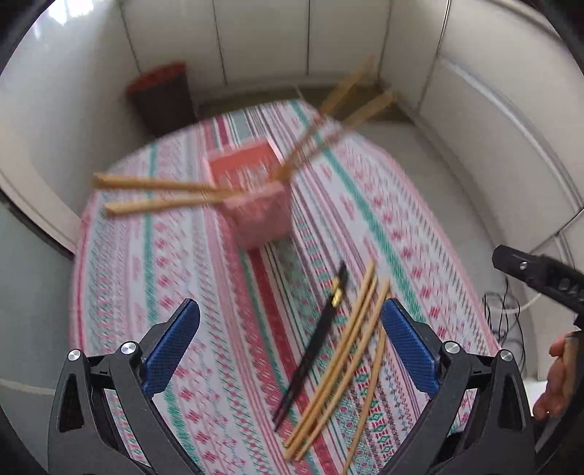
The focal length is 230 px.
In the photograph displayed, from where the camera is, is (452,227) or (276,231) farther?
(452,227)

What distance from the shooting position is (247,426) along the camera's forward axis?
0.583 feet

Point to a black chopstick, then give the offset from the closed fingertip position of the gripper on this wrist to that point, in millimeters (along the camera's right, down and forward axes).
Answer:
(317, 339), offset (28, 74, 95)

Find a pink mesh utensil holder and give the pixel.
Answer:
(256, 194)

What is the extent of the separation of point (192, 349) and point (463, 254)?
0.736 m

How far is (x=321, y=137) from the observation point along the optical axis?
0.383 m

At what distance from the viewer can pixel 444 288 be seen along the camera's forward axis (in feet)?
0.810

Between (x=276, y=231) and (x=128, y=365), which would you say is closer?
(x=128, y=365)

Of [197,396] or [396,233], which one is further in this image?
[396,233]

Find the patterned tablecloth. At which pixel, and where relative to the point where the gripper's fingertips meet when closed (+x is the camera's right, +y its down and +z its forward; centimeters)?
(164,285), offset (-16.4, 2.5, 12.3)

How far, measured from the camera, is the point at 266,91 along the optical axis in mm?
961

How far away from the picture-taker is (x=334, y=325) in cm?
23.4

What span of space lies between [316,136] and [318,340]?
337 mm

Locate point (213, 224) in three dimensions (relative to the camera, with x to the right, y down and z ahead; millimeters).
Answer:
(-107, -19, 296)

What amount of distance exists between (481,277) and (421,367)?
2.333 ft

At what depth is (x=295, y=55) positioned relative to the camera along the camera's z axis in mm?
810

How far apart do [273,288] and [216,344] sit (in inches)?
3.69

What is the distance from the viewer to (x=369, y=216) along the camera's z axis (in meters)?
0.300

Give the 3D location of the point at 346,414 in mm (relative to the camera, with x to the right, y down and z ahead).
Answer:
(59, 190, 184)

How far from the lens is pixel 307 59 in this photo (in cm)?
83.5
